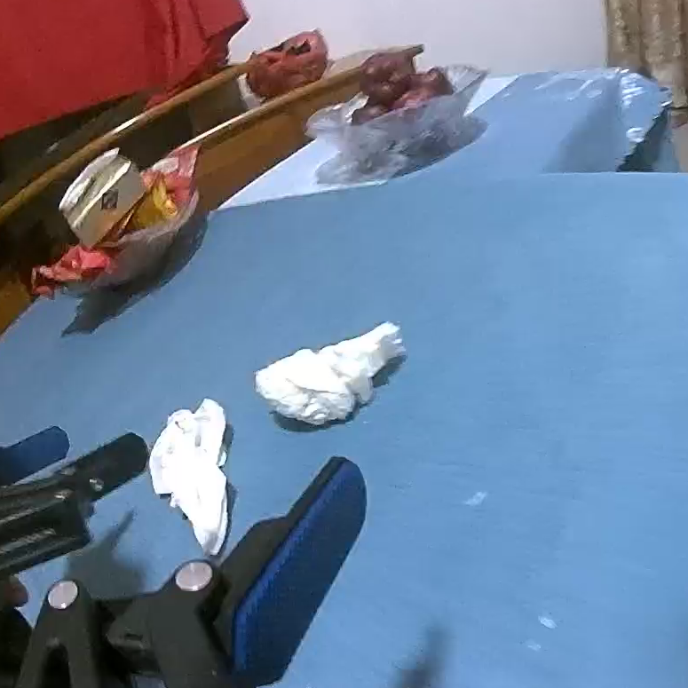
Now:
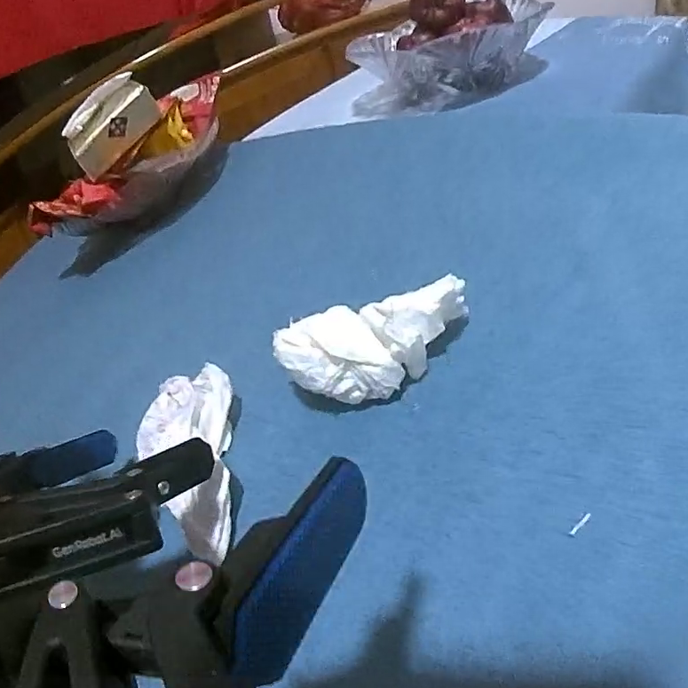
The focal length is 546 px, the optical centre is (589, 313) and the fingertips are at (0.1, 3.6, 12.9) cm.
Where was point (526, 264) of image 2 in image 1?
[455, 306]
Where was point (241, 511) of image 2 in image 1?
[235, 513]
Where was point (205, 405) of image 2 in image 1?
[205, 431]
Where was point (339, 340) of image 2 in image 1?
[305, 375]
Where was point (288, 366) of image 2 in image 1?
[267, 397]
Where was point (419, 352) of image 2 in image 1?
[365, 383]
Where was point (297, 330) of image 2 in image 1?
[274, 369]
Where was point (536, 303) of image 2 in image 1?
[462, 337]
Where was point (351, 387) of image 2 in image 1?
[316, 411]
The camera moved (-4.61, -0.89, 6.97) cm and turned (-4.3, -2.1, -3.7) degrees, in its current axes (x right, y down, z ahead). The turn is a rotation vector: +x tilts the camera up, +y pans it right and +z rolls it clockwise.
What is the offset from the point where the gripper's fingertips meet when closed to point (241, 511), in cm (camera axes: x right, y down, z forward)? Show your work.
In image 1: (235, 513)
Lens distortion: large, but it has little effect on this depth
Corrected for the turn = (235, 513) rotated by (4.3, 2.1, 3.7) degrees = (260, 442)
Parallax in y = 442 - 511 = -69 px
Pixels from centre = 442 - 313 = 129 px
Depth = (focal length * move down - pixels from centre * move ahead) / parallax = (546 * (-0.89) - 129 * 6.97) / (-69) = (-485.94 - 899.13) / (-69) = -1385.07 / (-69) = 20.1 cm
Right of the camera ~ -16.0 cm
Down from the camera ~ 9.0 cm
From the fingertips = (right, down, depth) - fingertips = (-16.0, 9.0, 20.1) - (0.1, 3.6, 12.9) = (-16.1, 5.4, 7.2) cm
Between the fingers? no
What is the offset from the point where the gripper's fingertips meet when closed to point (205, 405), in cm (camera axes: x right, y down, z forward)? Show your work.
In image 1: (205, 431)
Lens distortion: too large to triangulate
Depth ~ 22.7 cm
Right of the camera ~ -19.8 cm
Down from the camera ~ 4.7 cm
From the fingertips = (right, down, depth) - fingertips = (-19.8, 4.7, 22.7) - (0.1, 3.6, 12.9) = (-19.9, 1.1, 9.8) cm
Between the fingers? no
